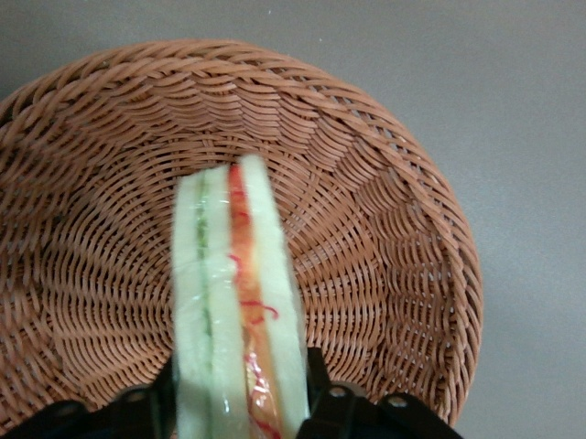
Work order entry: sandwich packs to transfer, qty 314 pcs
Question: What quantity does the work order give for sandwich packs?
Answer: 314 pcs

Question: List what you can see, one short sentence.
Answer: A wrapped sandwich, a wicker basket, black gripper jaws and a grey surface.

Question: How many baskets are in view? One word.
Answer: One

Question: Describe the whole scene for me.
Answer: A gripper with dark jaws is at the bottom of the frame, around a clear-wrapped sandwich with pale bread and red and green filling. Behind it is a round, reddish-brown woven basket. The basket sits on a plain grey surface.

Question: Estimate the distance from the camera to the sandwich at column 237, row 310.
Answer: 14.5 cm

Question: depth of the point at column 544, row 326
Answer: 25.3 cm

